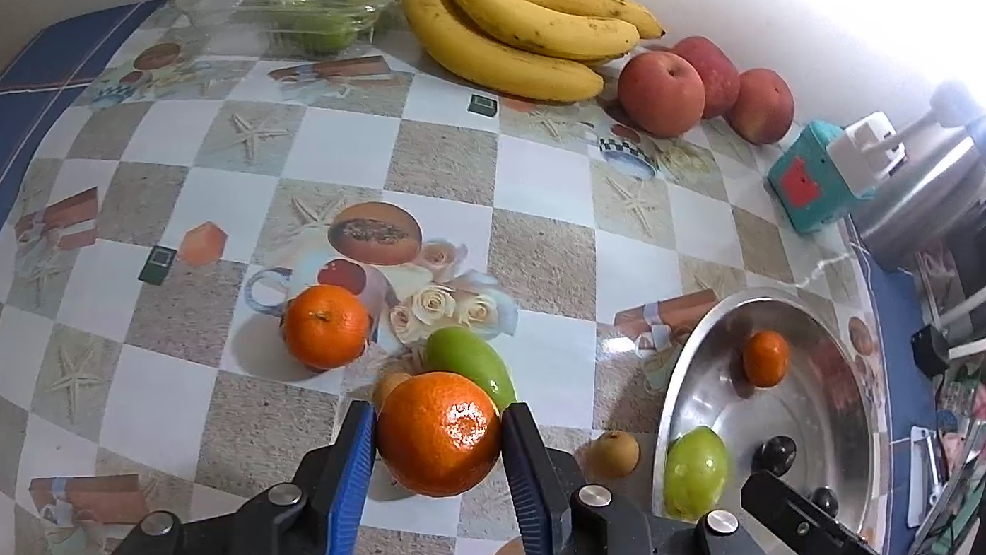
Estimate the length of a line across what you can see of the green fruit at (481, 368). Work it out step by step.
Real size ≈ 4.4 cm
Endpoints: (429, 337), (514, 388)
Size in the image = √((514 − 429)² + (388 − 337)²) = 99 px
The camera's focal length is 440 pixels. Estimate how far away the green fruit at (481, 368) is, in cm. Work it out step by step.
Depth = focal length × real size / size in the image = 440 × 4.4 / 99 = 19.6 cm
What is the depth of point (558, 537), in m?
0.067
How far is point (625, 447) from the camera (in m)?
0.195
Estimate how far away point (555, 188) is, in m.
0.262
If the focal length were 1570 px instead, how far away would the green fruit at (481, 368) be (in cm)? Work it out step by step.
Depth = focal length × real size / size in the image = 1570 × 4.4 / 99 = 69.8 cm
